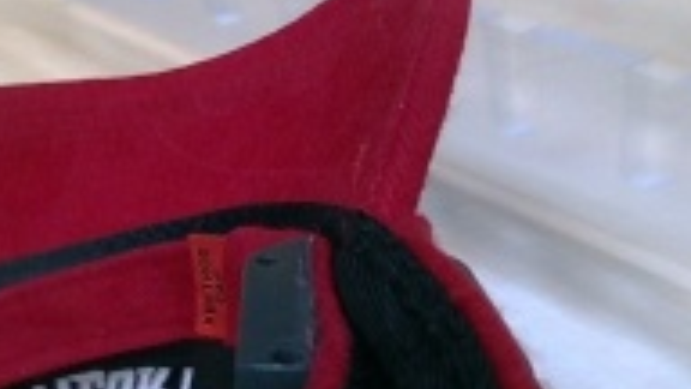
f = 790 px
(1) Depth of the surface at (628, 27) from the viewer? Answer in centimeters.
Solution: The depth is 29.6 cm.
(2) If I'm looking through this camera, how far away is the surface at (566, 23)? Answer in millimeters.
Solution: Somewhere near 307 mm.
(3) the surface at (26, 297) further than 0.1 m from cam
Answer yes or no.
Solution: yes
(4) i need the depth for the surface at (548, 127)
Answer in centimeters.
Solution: That's 23.3 cm.
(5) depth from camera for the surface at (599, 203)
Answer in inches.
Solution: Its depth is about 9.6 in.
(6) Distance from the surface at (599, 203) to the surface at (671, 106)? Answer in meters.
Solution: Estimated: 0.049 m.
